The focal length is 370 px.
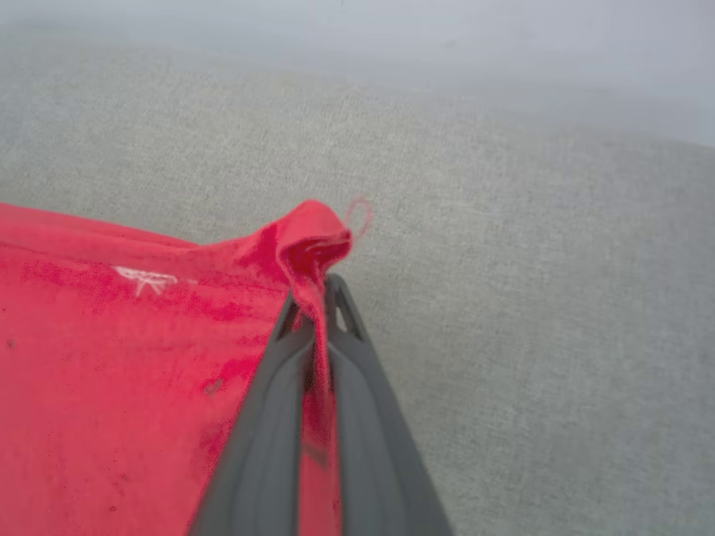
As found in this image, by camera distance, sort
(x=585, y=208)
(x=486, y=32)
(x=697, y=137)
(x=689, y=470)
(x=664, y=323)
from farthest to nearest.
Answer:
(x=697, y=137)
(x=486, y=32)
(x=585, y=208)
(x=664, y=323)
(x=689, y=470)

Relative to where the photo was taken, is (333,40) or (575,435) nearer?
(575,435)

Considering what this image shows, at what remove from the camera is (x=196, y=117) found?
0.911 feet

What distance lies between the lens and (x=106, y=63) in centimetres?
31.2

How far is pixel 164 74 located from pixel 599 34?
0.428 metres

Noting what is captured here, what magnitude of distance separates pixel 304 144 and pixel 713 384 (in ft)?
0.942

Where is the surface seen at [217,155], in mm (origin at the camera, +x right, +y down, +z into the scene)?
(-105, -84, 260)

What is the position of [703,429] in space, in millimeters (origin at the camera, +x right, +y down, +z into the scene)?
(182, 85, 202)

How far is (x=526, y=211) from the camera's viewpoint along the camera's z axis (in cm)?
24.7

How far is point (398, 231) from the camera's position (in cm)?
23.8

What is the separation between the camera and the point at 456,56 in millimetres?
441

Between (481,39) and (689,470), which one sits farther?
(481,39)

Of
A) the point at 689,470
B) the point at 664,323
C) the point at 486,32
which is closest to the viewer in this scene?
the point at 689,470

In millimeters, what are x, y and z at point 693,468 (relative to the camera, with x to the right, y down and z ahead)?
(172, 103, 195)

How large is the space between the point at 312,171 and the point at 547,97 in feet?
1.187

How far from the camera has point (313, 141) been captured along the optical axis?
0.268 meters

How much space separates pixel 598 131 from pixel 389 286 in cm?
20.3

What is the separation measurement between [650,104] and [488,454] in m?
0.458

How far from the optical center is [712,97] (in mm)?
406

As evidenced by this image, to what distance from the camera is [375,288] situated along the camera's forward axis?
8.75 inches

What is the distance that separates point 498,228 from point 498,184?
0.035 m

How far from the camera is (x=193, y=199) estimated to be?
24.5 centimetres

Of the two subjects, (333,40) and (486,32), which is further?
(333,40)
